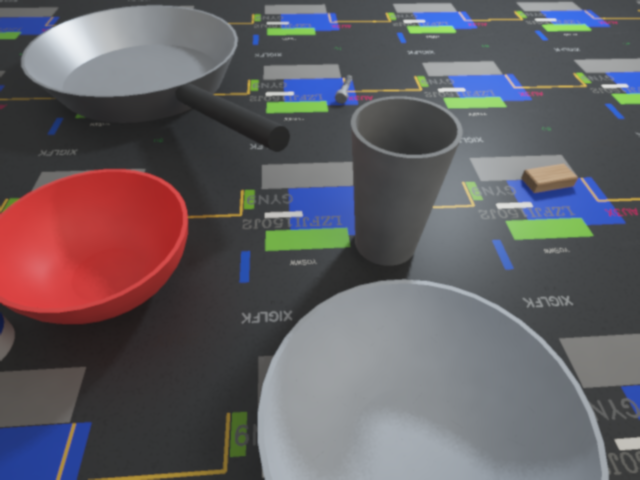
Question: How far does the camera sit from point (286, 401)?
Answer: 259 mm

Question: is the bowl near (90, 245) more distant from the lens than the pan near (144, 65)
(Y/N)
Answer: N

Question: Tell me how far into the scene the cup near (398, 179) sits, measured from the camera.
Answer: 291 mm

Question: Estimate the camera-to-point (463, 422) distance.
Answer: 276 mm

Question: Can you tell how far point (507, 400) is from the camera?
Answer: 275 mm

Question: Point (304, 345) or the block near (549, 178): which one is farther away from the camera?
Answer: The block near (549, 178)

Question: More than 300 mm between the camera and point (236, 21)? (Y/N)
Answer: Y

